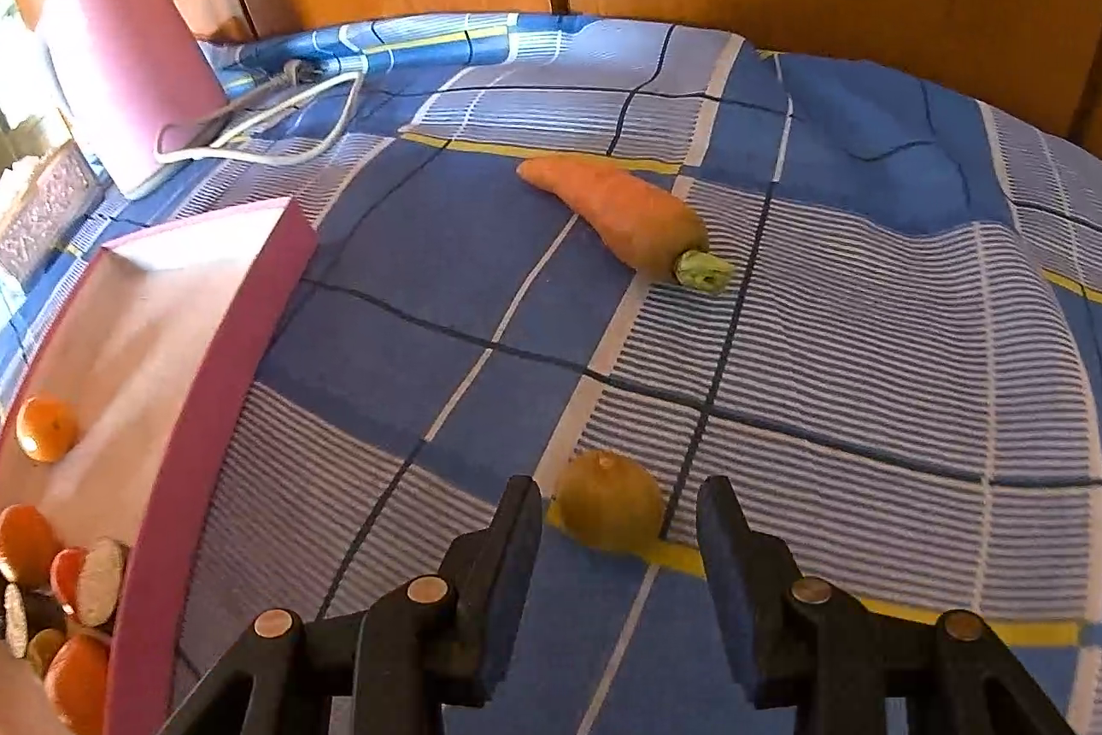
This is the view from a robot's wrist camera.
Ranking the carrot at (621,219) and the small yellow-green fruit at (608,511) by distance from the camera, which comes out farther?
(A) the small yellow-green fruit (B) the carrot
B
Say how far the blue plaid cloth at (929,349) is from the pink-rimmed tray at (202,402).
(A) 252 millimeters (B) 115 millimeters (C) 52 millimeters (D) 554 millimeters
A
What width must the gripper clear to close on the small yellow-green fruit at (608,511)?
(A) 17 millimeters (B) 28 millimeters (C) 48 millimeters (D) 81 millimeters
B
